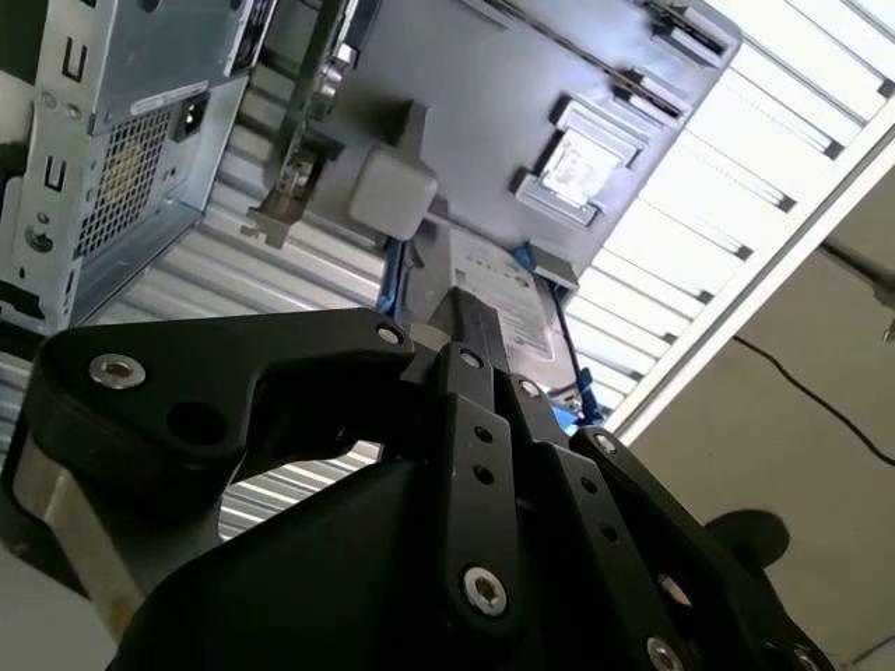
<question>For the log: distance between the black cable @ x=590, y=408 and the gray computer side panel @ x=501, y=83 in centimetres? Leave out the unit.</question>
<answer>19.0</answer>
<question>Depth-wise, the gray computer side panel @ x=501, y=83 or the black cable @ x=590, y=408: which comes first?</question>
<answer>black cable</answer>
